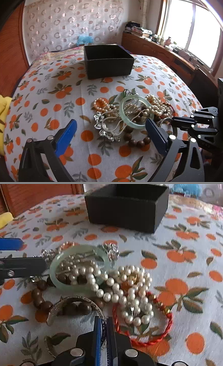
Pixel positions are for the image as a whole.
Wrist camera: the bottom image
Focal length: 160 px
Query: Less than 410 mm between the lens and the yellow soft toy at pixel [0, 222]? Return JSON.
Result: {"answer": false}
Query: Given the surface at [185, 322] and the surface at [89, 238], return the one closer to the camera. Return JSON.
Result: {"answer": "surface at [185, 322]"}
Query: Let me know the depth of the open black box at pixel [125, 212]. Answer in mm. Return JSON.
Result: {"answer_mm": 240}
